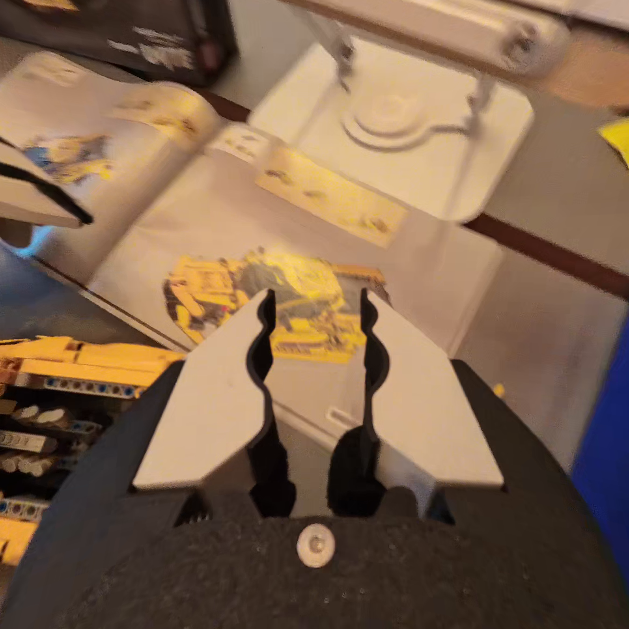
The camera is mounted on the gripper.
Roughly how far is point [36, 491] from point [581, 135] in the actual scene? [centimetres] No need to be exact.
48 centimetres.
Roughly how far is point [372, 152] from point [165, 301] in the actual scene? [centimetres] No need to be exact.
21 centimetres.
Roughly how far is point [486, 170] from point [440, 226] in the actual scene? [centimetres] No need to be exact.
7 centimetres.
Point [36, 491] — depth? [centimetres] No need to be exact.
18 centimetres.
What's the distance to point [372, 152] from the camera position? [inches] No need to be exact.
11 inches.
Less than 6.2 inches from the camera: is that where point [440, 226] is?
No.
